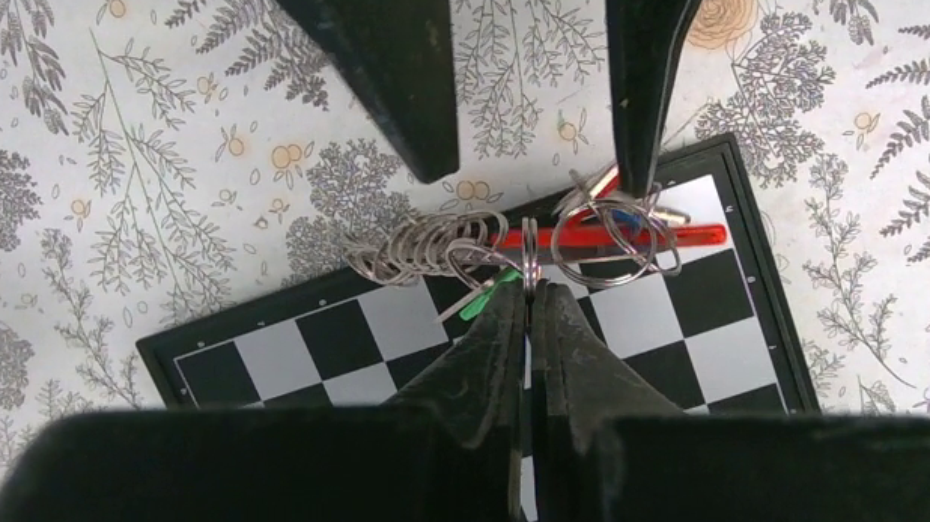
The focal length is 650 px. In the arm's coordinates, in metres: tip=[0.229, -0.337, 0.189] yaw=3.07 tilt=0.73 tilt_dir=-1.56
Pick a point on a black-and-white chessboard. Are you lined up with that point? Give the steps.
Black-and-white chessboard: at (334, 340)
Going straight down, the gripper lands at: (569, 202)
Gap right in the image ≈ -0.116 m
Gap up in the image ≈ -0.069 m
Image right, in the arm's axes = (cos(yaw), sin(yaw)) = (cos(3.07), sin(3.07)) = (-0.997, 0.072)
Image up, in the arm's axes = (-sin(yaw), cos(yaw)) = (-0.072, -0.997)
Move = gap right · image right + gap up · image up = -0.116 · (-0.997, 0.072) + (-0.069) · (-0.072, -0.997) = (0.121, 0.060) m
Target = tip + move = (0.229, -0.337) + (0.121, 0.060) = (0.350, -0.277) m
Distance to move = √(0.121² + 0.060²) = 0.135 m
Lined up (within 0.02 m)? 0.135 ≥ 0.02, so no
